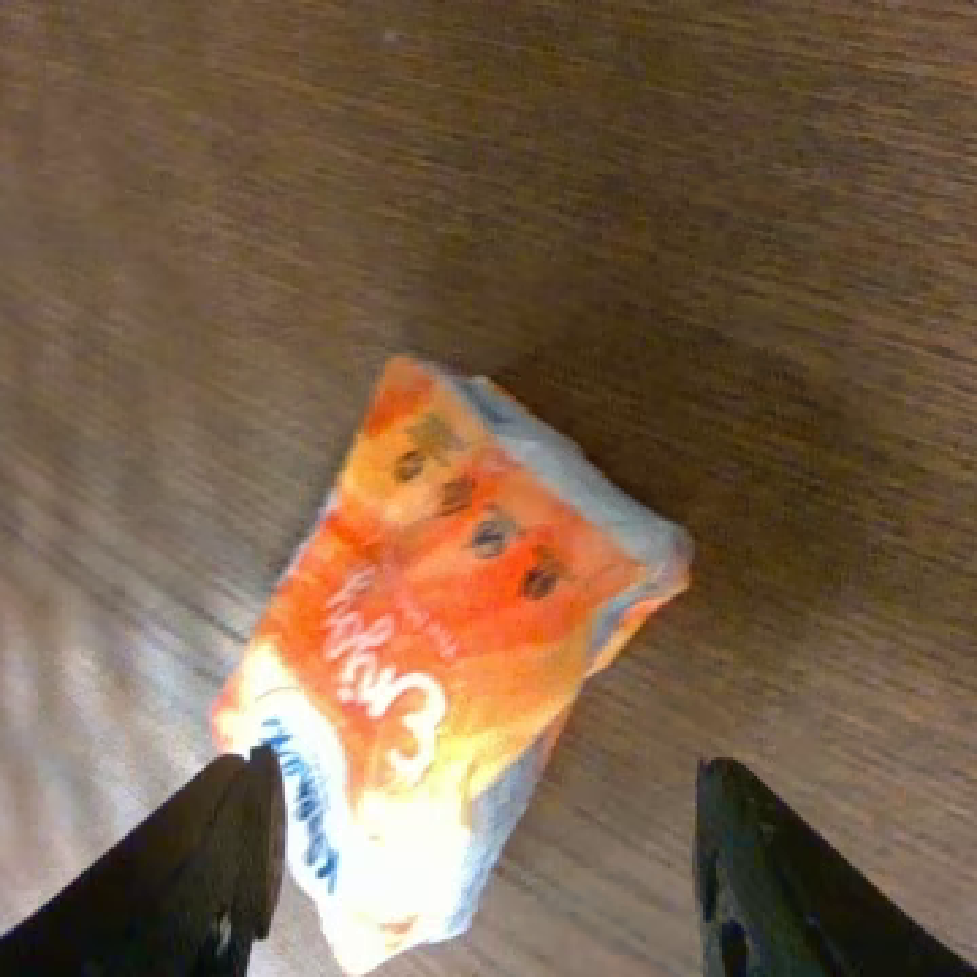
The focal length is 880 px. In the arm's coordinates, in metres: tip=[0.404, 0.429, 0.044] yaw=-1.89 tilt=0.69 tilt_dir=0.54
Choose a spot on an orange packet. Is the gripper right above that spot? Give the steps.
Orange packet: pixel (476, 582)
Going straight down, the gripper lands at: (552, 757)
Gap right in the image ≈ -0.008 m
Gap up in the image ≈ 0.022 m
Image right, in the arm's axes = (cos(yaw), sin(yaw)) = (cos(-1.89), sin(-1.89)) = (-0.314, -0.949)
Image up, in the arm's axes = (-sin(yaw), cos(yaw)) = (0.949, -0.314)
Move = gap right × image right + gap up × image up = -0.008 × (-0.314, -0.949) + 0.022 × (0.949, -0.314) = (0.023, 0.001) m
Target = tip + move = (0.404, 0.429) + (0.023, 0.001) = (0.427, 0.430) m
Distance to move = √(0.023² + 0.001²) = 0.023 m
Lined up (within 0.02 m)? 0.023 ≥ 0.02, so no
